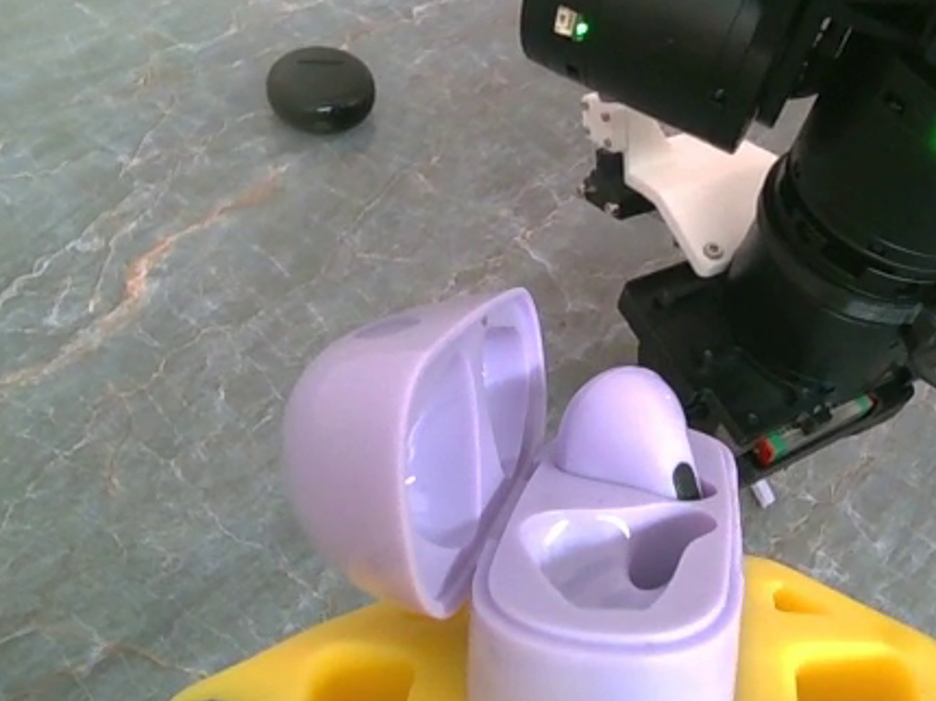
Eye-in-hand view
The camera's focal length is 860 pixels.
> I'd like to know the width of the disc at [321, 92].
4.9 cm
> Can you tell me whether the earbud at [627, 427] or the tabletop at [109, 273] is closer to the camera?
the earbud
